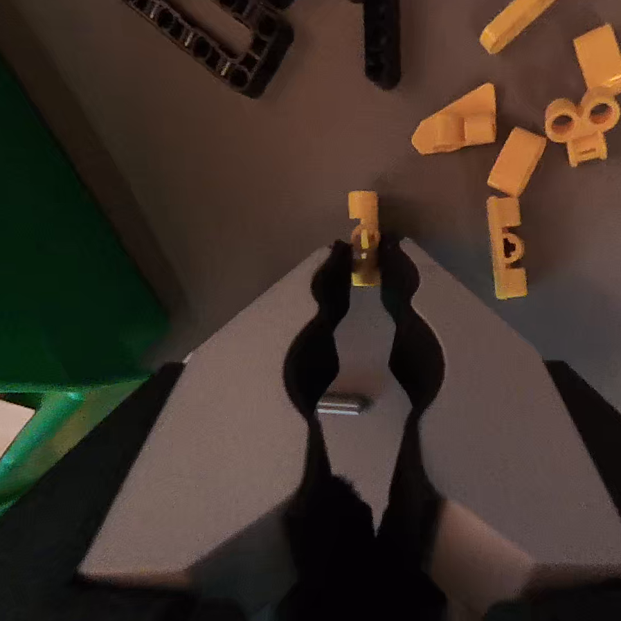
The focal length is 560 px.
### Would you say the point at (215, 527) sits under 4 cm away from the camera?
nope

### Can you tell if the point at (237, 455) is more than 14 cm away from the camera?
nope

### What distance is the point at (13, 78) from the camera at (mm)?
The depth is 211 mm.

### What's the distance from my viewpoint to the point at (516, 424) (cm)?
Estimated at 8.1 cm.

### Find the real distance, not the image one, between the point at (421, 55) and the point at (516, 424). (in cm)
The distance is about 10.6 cm.

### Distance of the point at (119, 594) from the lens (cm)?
It's roughly 6.5 cm from the lens.

